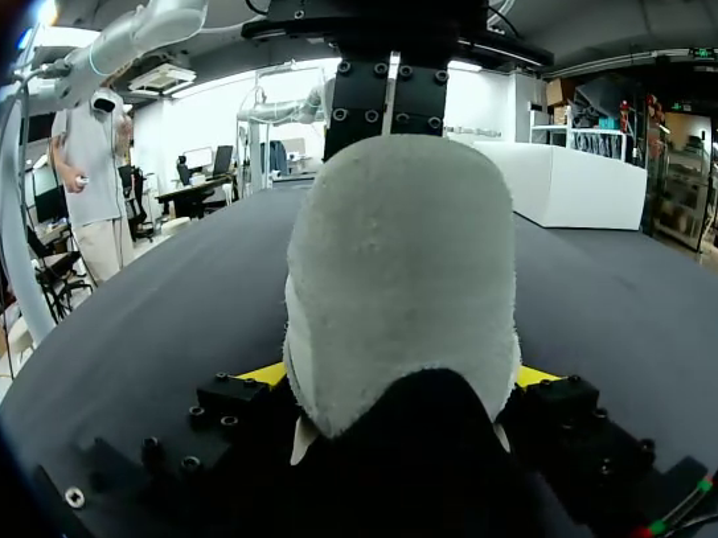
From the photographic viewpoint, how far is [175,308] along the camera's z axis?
0.216 m

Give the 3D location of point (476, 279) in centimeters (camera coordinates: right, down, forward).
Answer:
(3.0, 0.3, 6.7)

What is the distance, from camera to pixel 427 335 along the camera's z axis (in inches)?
2.63

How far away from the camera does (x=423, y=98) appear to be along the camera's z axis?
9.1 centimetres

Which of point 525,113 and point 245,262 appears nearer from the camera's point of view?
point 245,262

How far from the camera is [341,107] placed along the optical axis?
94mm

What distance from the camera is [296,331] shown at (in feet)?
0.266

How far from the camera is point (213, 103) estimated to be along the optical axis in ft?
13.374

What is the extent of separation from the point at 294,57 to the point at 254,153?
330.7 centimetres

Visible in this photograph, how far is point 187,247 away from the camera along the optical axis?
37.1 centimetres

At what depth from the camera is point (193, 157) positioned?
4367 mm

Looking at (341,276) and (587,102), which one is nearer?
(341,276)

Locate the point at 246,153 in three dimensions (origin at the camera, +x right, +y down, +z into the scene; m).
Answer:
(-0.905, -0.878, 1.919)

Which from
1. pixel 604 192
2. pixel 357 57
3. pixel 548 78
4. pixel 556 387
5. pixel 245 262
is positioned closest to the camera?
pixel 556 387

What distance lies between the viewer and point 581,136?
250.7 centimetres

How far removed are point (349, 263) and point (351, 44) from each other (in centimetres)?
8.7

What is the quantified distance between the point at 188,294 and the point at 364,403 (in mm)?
243

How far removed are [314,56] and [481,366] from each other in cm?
525.3

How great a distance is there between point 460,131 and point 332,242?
4277 mm

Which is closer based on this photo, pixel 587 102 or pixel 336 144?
pixel 336 144

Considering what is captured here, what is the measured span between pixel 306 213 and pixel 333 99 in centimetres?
5.4

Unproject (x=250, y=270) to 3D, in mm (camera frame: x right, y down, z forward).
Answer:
(-117, 2, 283)

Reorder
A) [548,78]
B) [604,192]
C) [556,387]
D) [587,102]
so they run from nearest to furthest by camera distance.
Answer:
[556,387]
[604,192]
[587,102]
[548,78]
